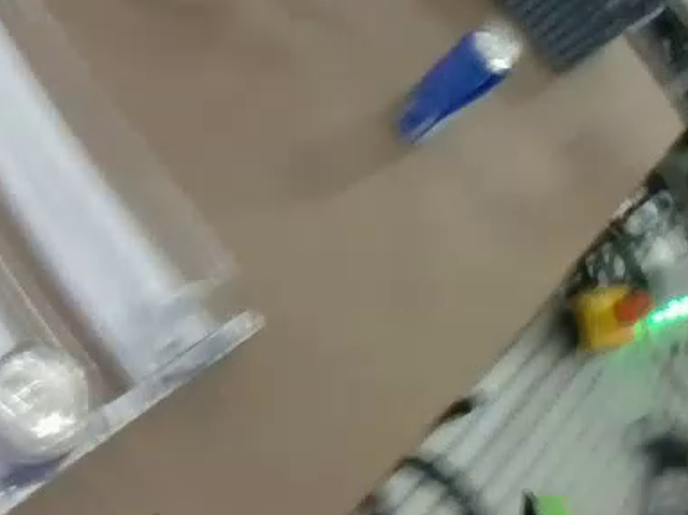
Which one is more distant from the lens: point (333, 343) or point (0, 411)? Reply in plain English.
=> I think point (333, 343).
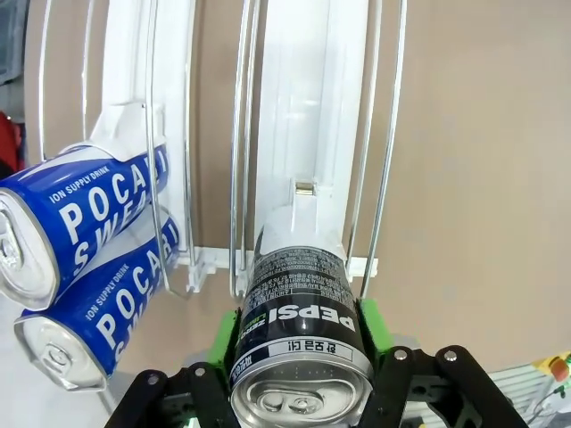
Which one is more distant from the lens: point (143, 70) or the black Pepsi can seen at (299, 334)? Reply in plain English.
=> I think point (143, 70).
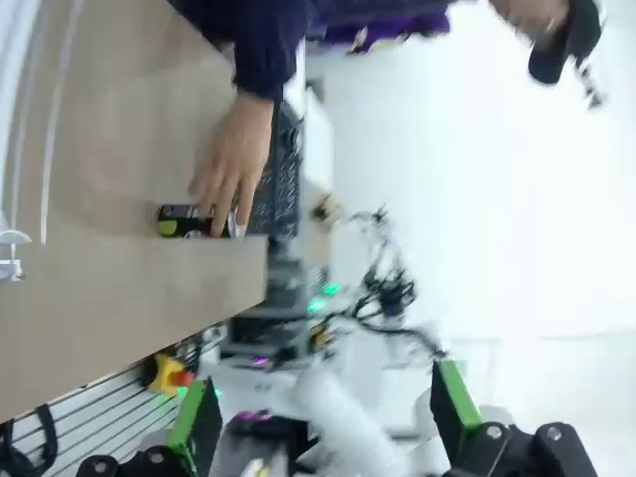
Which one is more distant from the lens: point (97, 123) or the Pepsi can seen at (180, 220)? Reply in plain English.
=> I think the Pepsi can seen at (180, 220).
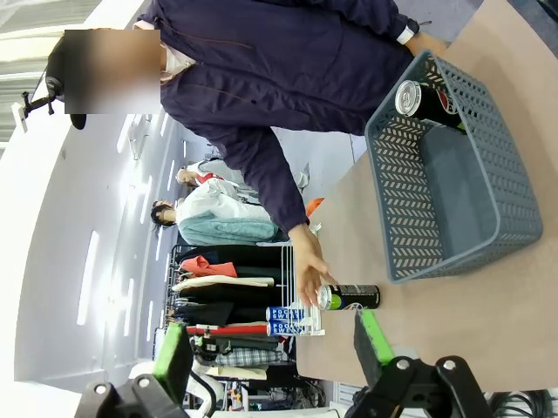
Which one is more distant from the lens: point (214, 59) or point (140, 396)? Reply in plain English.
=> I think point (214, 59).
